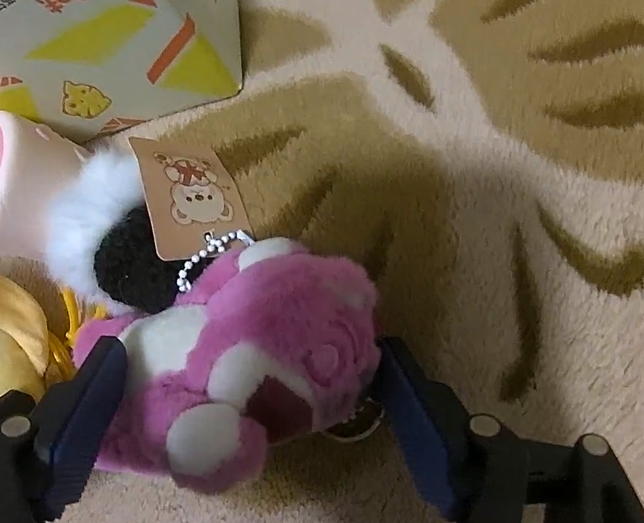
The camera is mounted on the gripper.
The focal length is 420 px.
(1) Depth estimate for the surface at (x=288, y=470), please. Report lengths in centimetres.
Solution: Its depth is about 13.0 centimetres.
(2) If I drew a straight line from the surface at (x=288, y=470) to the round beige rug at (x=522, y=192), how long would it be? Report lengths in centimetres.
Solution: Close to 12.3 centimetres.
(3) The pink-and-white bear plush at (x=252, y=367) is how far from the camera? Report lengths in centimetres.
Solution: About 9.1 centimetres from the camera.
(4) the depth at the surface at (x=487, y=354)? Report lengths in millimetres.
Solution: 124 millimetres from the camera.
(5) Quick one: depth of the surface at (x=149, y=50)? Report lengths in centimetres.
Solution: Somewhere near 12.7 centimetres.
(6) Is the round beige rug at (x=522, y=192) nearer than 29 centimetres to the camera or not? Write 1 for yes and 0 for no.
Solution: 1
